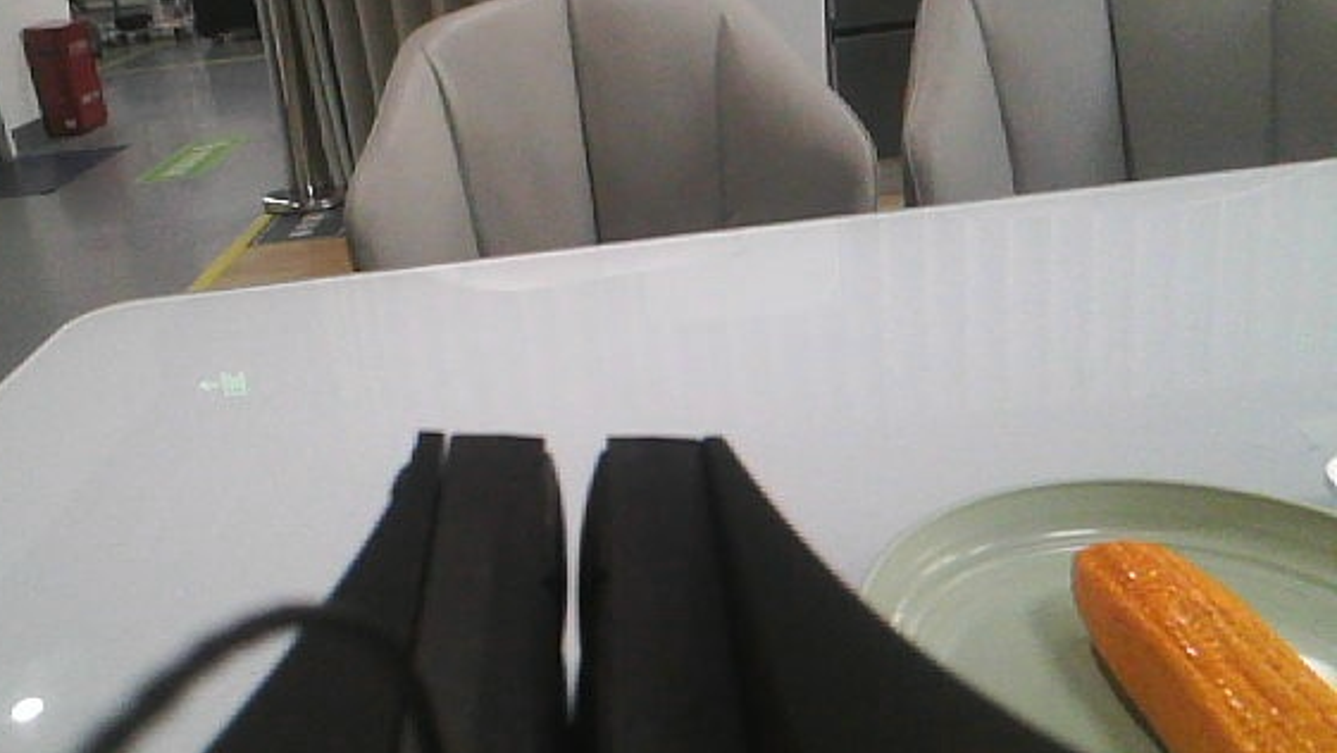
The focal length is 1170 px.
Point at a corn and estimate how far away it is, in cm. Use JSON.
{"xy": [1238, 711], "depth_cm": 30.4}
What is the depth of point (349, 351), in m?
0.734
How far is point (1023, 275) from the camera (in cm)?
72.4
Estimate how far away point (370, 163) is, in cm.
103.1
